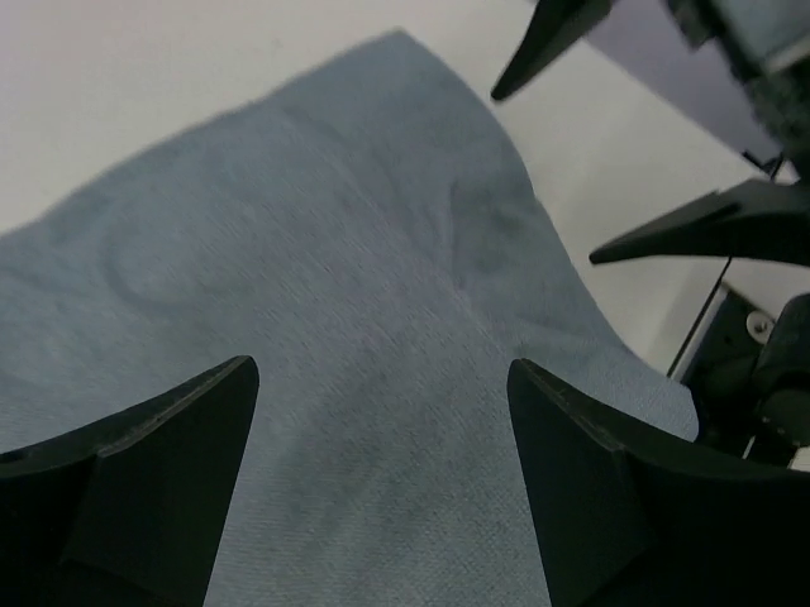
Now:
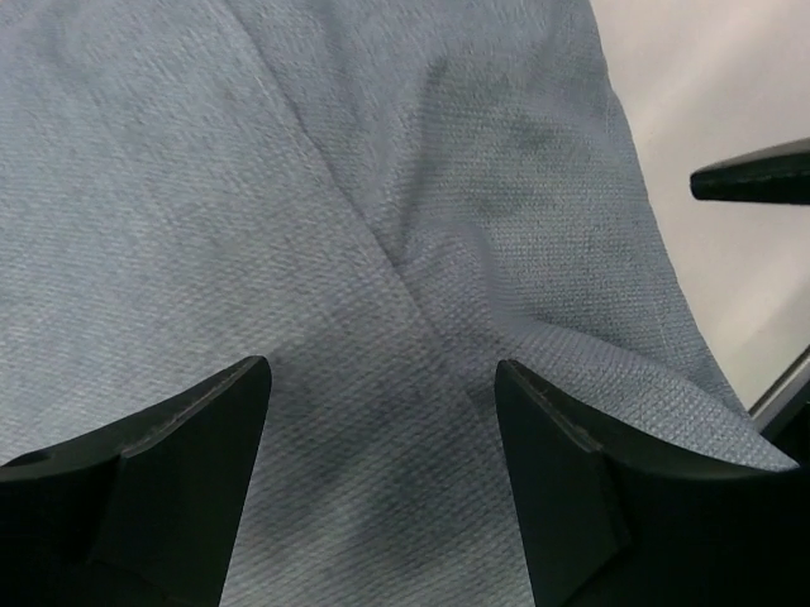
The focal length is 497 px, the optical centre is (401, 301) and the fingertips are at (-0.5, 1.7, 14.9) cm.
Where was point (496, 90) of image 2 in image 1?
[482, 196]
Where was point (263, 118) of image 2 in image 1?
[368, 212]
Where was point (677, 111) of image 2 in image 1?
[575, 201]
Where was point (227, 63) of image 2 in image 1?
[340, 185]
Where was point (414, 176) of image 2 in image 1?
[453, 241]
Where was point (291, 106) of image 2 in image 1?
[379, 206]
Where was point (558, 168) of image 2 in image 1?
[518, 241]
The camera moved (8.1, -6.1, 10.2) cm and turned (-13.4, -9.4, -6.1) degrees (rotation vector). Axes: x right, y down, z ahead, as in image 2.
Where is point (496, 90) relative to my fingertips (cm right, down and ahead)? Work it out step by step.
Same point in image 1: (482, 196)
Lens distortion: small
Without the rotation = (482, 196) rotated by (13.4, 9.4, 6.1) degrees = (599, 73)
Parallax in x = 599 - 496 = 103 px
Pixels from centre = 599 - 401 = 198 px
Depth = (focal length * move right - pixels from centre * move ahead) / parallax = (497 * 8.1 - 198 * 10.2) / 103 = (4025.7 - 2019.6) / 103 = 2006.1 / 103 = 19.5 cm
Right of the camera = (x - centre x) * depth / focal length = (496 - 401) * 19.5 / 497 = 3.7 cm
Down from the camera = (y - centre y) * depth / focal length = (90 - 301) * 19.5 / 497 = -8.3 cm
Offset = (right, down, depth) - fingertips = (3.7, -8.3, 19.5) - (-0.5, 1.7, 14.9) = (4.2, -10.0, 4.6) cm
Would closing now pinch that exact spot? no
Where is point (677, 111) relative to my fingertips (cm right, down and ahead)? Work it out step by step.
Same point in image 1: (575, 201)
Lens distortion: small
Without the rotation = (575, 201) rotated by (13.4, 9.4, 6.1) degrees = (710, 85)
Parallax in x = 710 - 677 = 33 px
Pixels from centre = 710 - 401 = 309 px
Depth = (focal length * move right - pixels from centre * move ahead) / parallax = (497 * 8.1 - 309 * 10.2) / 33 = (4025.7 - 3151.8) / 33 = 873.9 / 33 = 26.5 cm
Right of the camera ~ 14.9 cm
Down from the camera ~ -10.1 cm
Offset = (right, down, depth) - fingertips = (14.9, -10.1, 26.5) - (-0.5, 1.7, 14.9) = (15.4, -11.8, 11.6) cm
Would closing now pinch that exact spot? no
